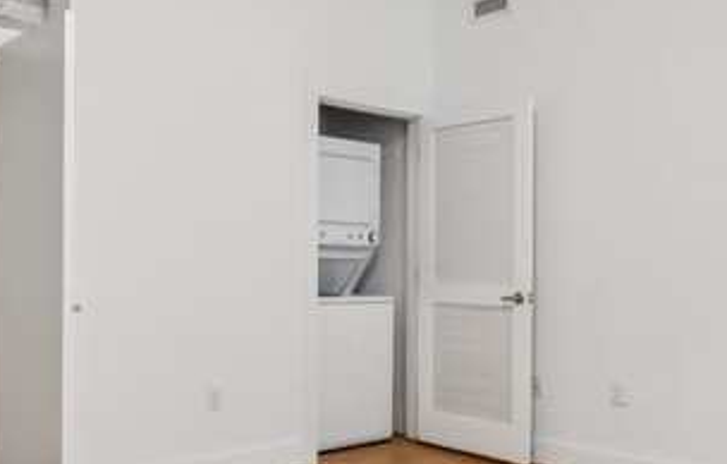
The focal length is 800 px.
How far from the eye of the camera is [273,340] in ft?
14.2

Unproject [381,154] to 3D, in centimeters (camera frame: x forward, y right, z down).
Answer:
(546, 13, -52)

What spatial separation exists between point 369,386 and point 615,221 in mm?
1811

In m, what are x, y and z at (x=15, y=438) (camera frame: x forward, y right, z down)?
(3.38, -1.46, 0.87)

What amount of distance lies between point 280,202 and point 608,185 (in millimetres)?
1761

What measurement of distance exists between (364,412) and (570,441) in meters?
1.28

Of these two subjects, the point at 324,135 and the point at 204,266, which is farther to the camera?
the point at 324,135

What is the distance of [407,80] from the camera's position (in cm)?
503

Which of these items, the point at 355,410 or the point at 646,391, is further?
the point at 355,410

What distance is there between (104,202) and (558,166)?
2387 millimetres

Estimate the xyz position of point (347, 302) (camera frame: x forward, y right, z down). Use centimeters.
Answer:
(480, -9, 43)

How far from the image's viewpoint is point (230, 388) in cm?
415

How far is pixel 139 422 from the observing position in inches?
150

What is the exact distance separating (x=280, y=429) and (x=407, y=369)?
3.72 ft

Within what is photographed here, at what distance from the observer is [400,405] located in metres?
5.26

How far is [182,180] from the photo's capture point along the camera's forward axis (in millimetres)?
4022

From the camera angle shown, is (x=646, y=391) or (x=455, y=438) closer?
(x=646, y=391)

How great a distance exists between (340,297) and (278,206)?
79 cm

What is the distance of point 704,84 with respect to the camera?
379cm

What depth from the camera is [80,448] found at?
3.59 metres

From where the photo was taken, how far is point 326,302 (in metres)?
4.71
